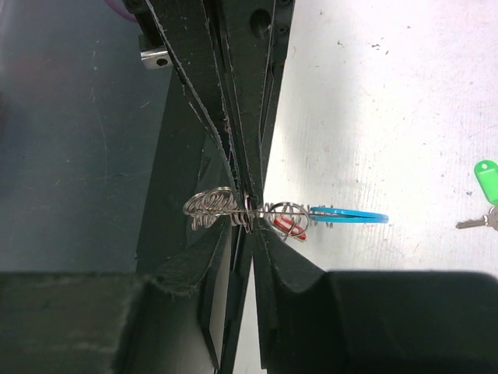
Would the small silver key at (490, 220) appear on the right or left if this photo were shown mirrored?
Left.
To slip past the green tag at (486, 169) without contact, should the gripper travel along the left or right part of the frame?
Left.
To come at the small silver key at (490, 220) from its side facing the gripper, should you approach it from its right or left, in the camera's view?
Left.
